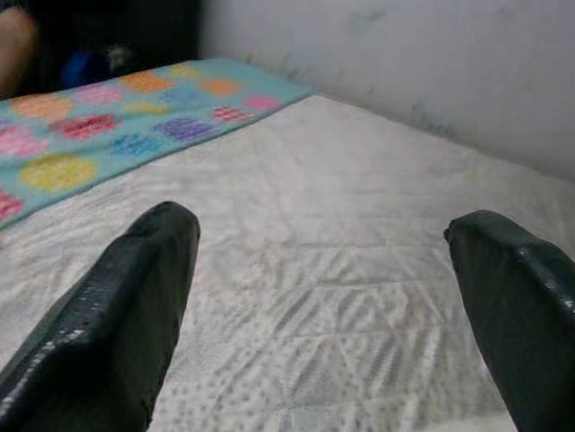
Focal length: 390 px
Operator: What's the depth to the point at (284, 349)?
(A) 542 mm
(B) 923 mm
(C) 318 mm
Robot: A
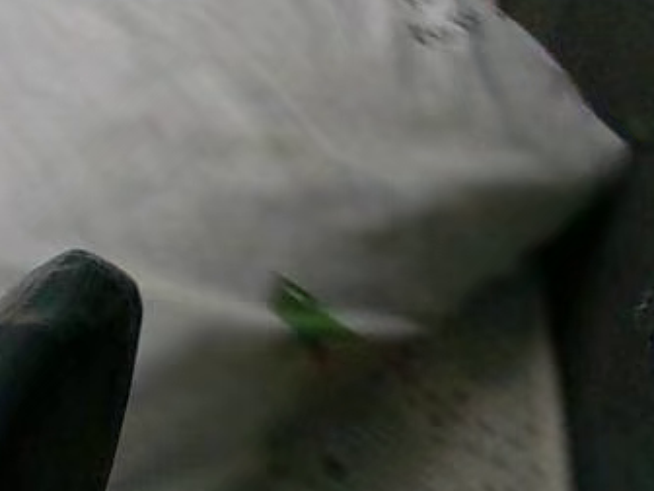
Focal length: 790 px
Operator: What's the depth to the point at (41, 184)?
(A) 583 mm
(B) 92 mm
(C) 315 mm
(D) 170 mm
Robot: C
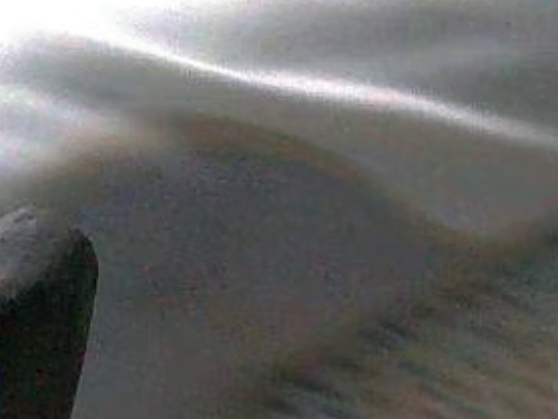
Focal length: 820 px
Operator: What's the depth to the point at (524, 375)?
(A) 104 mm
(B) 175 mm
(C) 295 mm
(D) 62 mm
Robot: C
